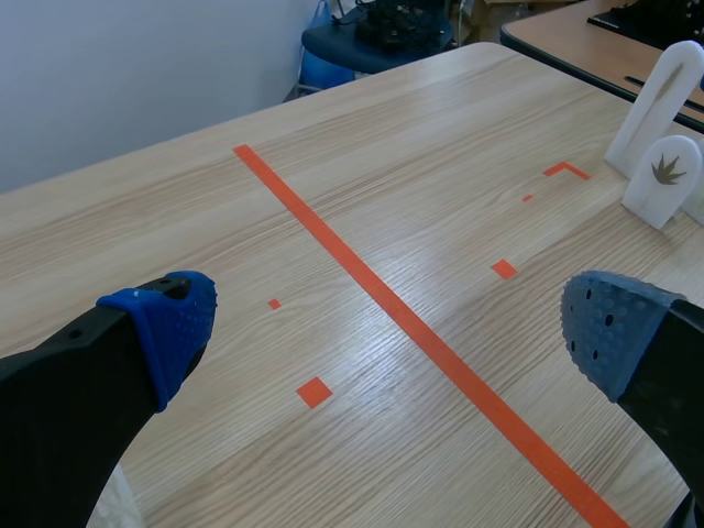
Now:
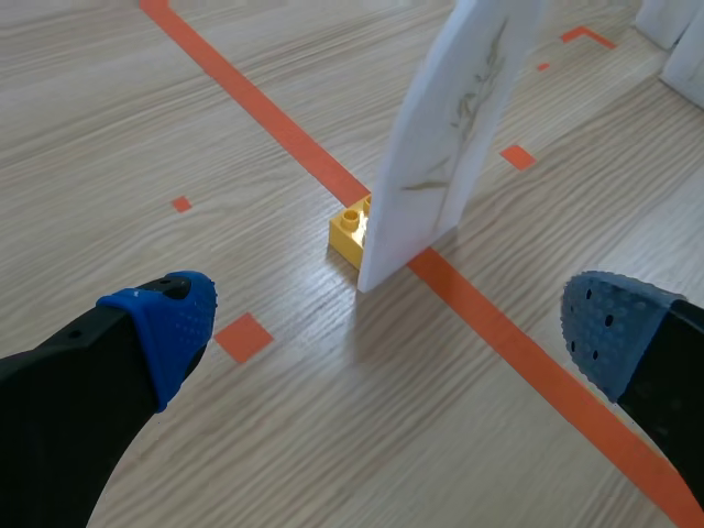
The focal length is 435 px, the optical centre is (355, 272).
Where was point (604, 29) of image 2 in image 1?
[581, 163]
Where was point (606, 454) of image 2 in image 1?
[548, 479]
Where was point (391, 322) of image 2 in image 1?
[407, 385]
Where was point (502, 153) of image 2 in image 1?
[492, 267]
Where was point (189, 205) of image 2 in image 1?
[279, 304]
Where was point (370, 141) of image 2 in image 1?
[398, 258]
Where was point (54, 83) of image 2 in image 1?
[193, 219]
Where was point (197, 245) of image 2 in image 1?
[285, 331]
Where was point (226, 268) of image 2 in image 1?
[303, 347]
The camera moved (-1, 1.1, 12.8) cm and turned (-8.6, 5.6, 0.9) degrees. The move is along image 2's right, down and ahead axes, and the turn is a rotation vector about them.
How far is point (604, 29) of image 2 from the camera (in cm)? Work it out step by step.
Match in image 1: (581, 163)
Lens distortion: small
Without the rotation = (581, 163) rotated by (8.6, -5.6, -0.9) degrees = (537, 94)
Shift in x = 537 - 604 = -67 px
Pixels from centre = 537 - 355 = 182 px
Depth = (focal length × move right - pixels from centre × move ahead) / shift = (435 × (-1) - 182 × 12.8) / (-67) = (-435 - 2329.6) / (-67) = -2764.6 / (-67) = 41.3 cm
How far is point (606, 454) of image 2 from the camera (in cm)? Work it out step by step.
Match in image 1: (548, 479)
Lens distortion: small
Without the rotation = (548, 479) rotated by (8.6, -5.6, -0.9) degrees = (493, 396)
Shift in x = 493 - 606 = -113 px
Pixels from centre = 493 - 355 = 138 px
Depth = (focal length × move right - pixels from centre × move ahead) / shift = (435 × (-1) - 138 × 12.8) / (-113) = (-435 - 1766.4) / (-113) = -2201.4 / (-113) = 19.5 cm
